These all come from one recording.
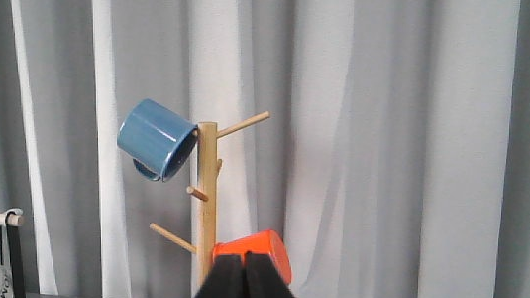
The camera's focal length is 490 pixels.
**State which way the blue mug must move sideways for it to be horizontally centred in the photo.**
Right

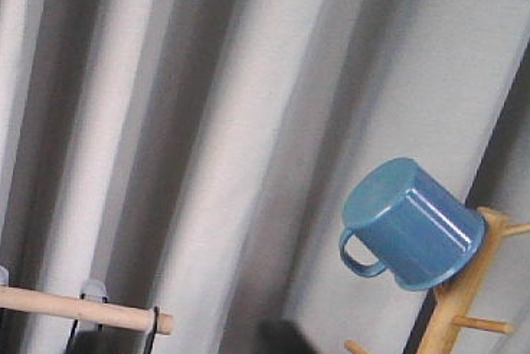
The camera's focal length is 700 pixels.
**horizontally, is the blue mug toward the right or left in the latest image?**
Right

